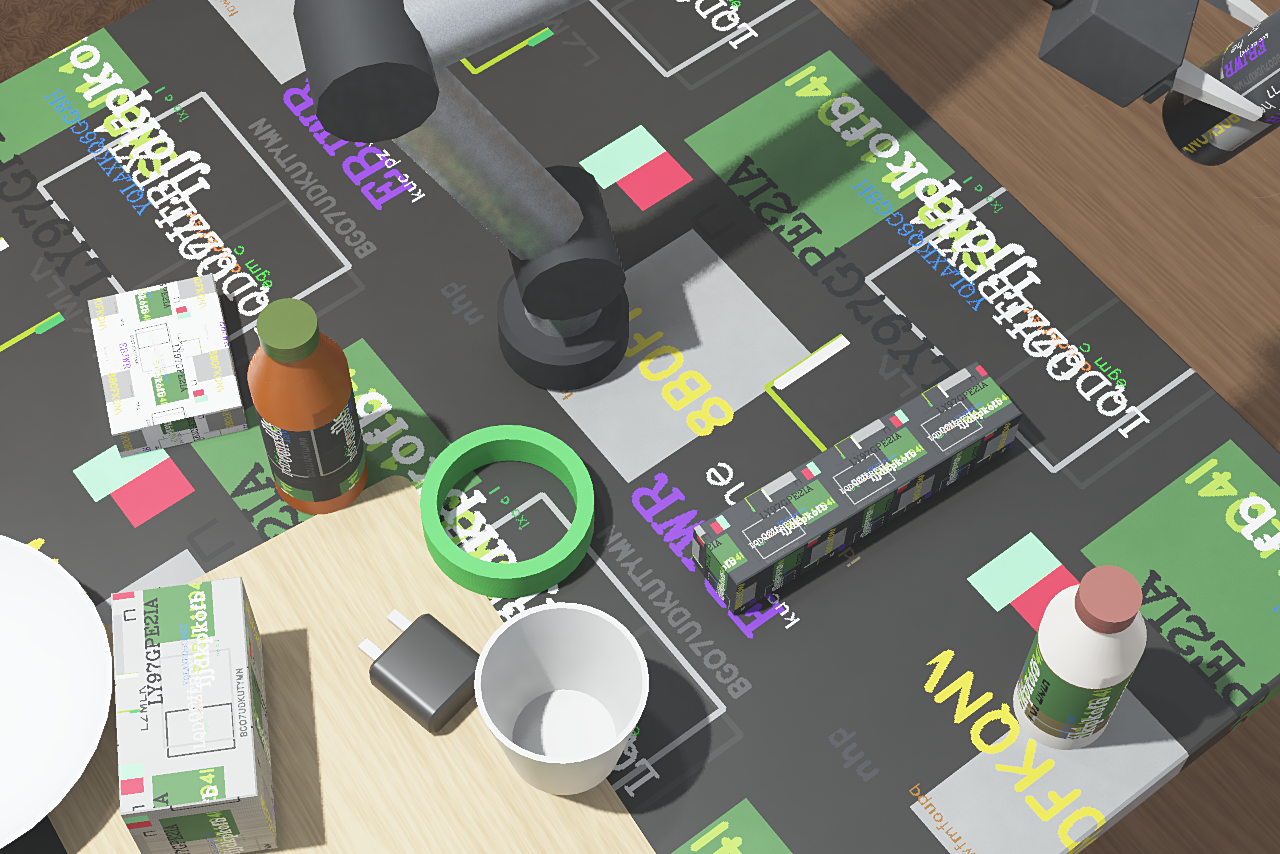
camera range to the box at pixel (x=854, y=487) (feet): 4.0
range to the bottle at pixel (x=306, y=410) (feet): 3.7
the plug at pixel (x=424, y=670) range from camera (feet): 3.8
